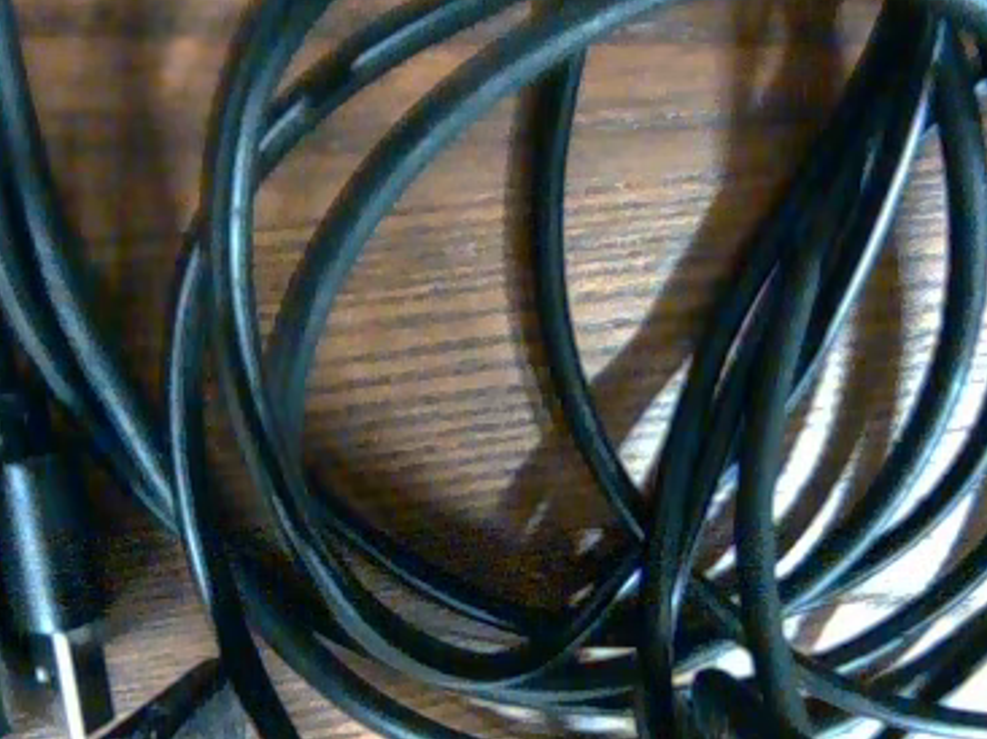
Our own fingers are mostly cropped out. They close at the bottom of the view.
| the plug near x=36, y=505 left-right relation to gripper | left |
